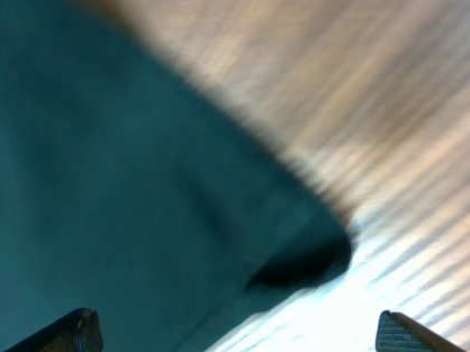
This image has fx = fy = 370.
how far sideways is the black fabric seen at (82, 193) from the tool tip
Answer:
The left/right gap between the gripper fingers and the black fabric seen at (82, 193) measures 66 mm to the left.
